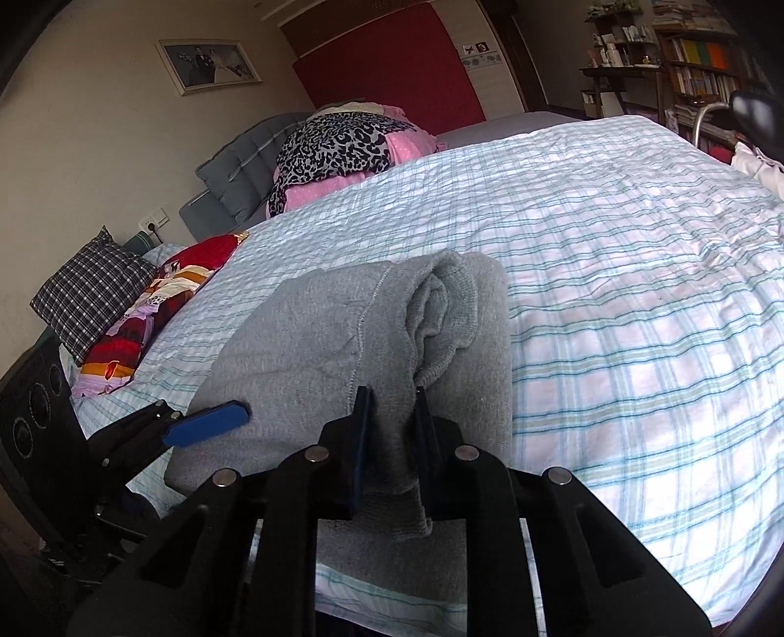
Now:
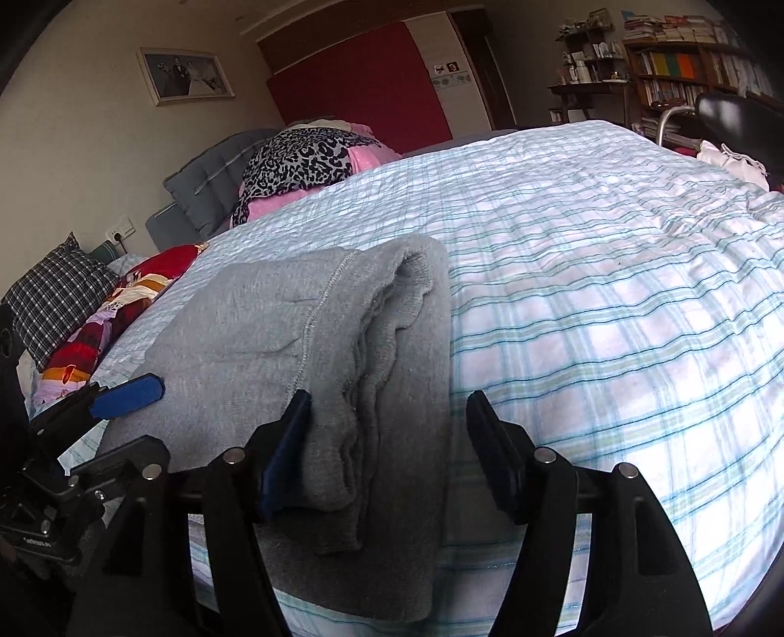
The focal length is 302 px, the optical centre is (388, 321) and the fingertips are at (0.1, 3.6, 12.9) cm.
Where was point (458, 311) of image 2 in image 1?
[520, 338]
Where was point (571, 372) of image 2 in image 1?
[613, 407]
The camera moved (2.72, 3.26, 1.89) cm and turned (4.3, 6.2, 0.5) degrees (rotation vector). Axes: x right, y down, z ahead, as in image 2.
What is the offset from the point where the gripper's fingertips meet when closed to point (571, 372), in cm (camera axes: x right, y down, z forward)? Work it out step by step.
In image 1: (613, 407)
Lens distortion: too large to triangulate
Depth by eye ≈ 11.4 cm
Right of the camera ≈ 8.1 cm
Down from the camera ≈ 2.3 cm
From the fingertips = (right, down, depth) − fingertips = (8.1, 2.3, 11.4) − (0.1, 3.6, 12.9) = (8.0, -1.3, -1.5) cm
Would closing now pinch that exact spot? no
